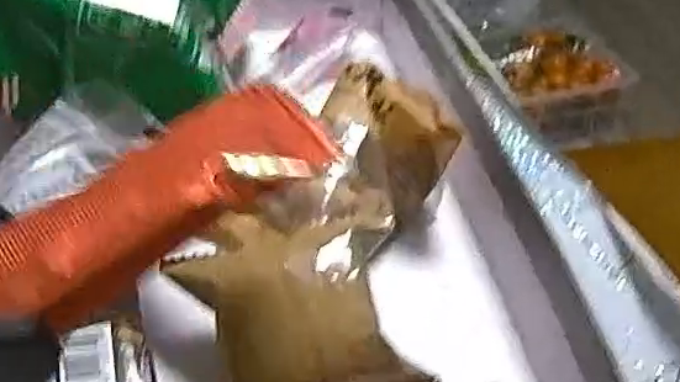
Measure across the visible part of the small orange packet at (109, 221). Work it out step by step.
Physical size ≈ 2.0 cm
Edge pixels: (88, 186), (141, 273)
Apparent size = √((141 − 88)² + (273 − 186)²) = 102 px
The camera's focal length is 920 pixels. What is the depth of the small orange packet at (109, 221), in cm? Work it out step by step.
Distance from the camera = focal length × physical size / apparent size = 920 × 2.0 / 102 = 18.0 cm
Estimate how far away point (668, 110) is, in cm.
174.2
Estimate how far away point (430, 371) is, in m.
0.240
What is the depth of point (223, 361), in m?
0.239
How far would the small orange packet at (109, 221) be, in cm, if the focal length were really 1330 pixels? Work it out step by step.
Distance from the camera = focal length × physical size / apparent size = 1330 × 2.0 / 102 = 26.1 cm
